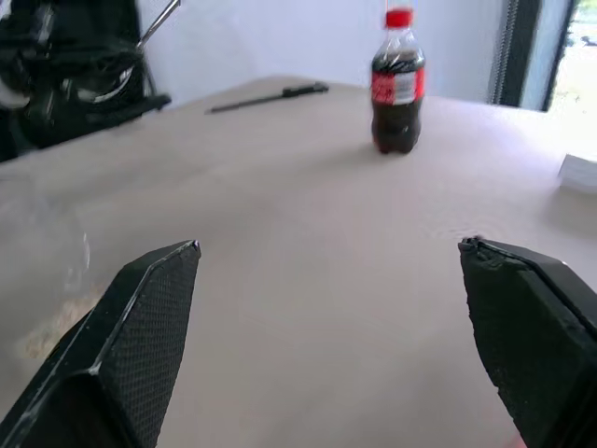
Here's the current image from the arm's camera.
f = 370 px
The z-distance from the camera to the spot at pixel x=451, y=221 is 32.5 cm.
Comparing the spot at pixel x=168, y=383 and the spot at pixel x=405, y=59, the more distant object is the spot at pixel x=405, y=59.
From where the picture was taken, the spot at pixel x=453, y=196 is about 35.6 cm away.
